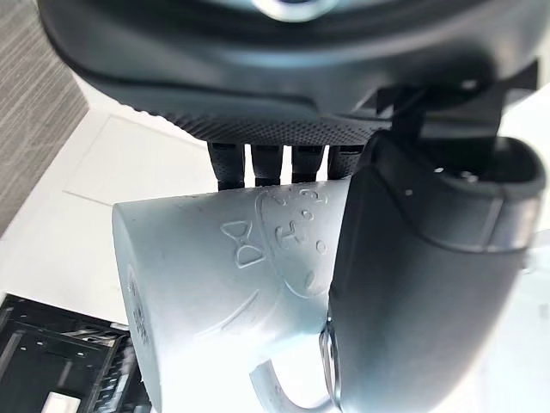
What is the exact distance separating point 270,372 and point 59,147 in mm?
1423

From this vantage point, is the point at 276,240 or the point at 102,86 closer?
the point at 102,86

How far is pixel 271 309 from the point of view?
8.2 cm

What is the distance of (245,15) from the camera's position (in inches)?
1.62

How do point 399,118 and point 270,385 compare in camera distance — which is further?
point 270,385

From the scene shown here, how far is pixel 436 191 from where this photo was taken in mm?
46

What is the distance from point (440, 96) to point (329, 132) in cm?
3.5

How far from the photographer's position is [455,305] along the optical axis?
54 millimetres

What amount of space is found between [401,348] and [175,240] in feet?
0.237

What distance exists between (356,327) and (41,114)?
1351 millimetres

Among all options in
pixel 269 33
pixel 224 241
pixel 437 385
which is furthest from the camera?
pixel 224 241

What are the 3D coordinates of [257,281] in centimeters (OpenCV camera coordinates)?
(-1.0, 2.1, 8.3)

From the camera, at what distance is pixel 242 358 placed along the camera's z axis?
0.266 ft

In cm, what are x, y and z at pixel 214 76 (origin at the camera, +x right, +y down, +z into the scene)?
(-1.4, -2.8, 5.0)

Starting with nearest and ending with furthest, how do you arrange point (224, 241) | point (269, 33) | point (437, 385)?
point (269, 33) < point (437, 385) < point (224, 241)

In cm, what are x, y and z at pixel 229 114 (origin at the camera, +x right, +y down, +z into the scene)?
(-1.4, -2.5, 6.2)

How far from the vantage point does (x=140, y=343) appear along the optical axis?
0.286 feet

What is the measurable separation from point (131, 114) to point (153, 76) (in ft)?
4.580

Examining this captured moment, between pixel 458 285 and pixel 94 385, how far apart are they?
861mm

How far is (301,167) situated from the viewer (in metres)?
0.130

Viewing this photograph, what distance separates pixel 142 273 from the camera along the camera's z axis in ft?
0.252

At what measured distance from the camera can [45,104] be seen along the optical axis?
3.100 ft

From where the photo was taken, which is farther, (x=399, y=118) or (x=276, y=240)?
(x=276, y=240)
